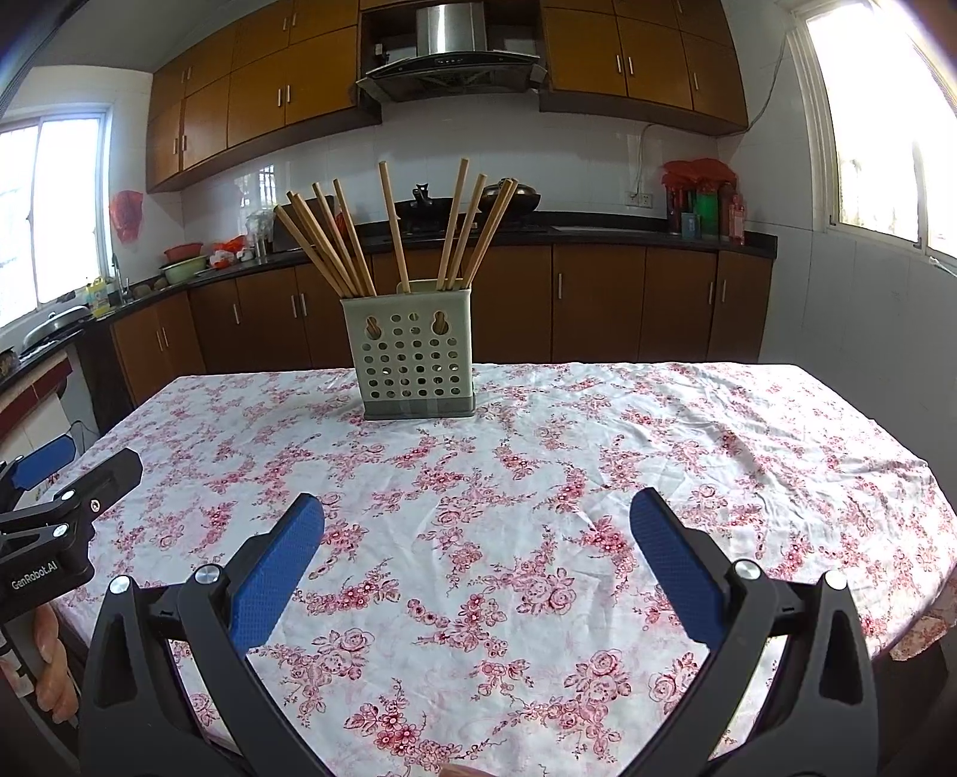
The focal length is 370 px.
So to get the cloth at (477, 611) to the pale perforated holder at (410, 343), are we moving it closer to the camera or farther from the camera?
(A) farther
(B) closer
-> A
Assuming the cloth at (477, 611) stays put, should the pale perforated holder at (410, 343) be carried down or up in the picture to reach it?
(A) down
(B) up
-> A
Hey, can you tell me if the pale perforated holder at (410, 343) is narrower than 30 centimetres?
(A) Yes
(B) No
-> A
